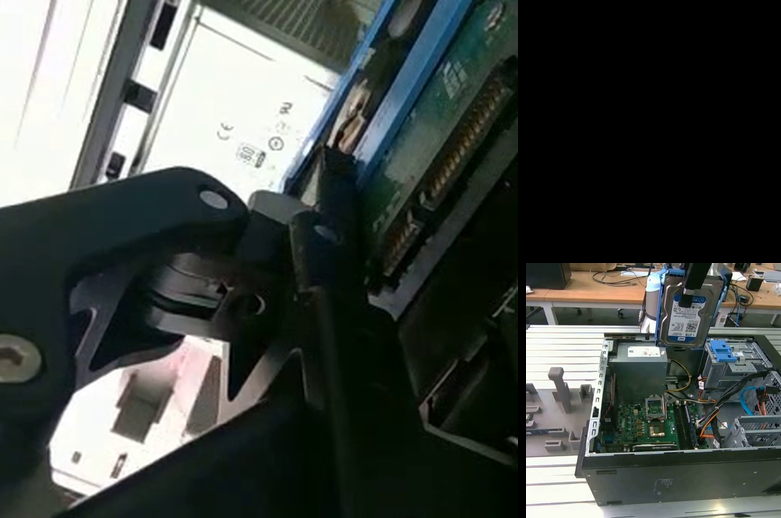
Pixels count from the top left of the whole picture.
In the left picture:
Query: Find the depth of the disk seen at (487, 107).
Result: 4.2 in
Query: Find the depth of the spot at pixel (370, 364).
Result: 3.3 in
Query: Find the depth of the spot at pixel (180, 121).
Result: 11.9 in
Query: Find the depth of the spot at pixel (201, 477).
Result: 2.8 in
Query: Find the depth of the spot at pixel (390, 511).
Result: 2.6 in
Query: Find the depth of the spot at pixel (135, 112).
Result: 11.7 in
Query: does the camera sit more than 40 in from the spot at pixel (77, 45)
Result: No
Query: distance from camera to the spot at pixel (214, 481)?
Result: 2.8 in
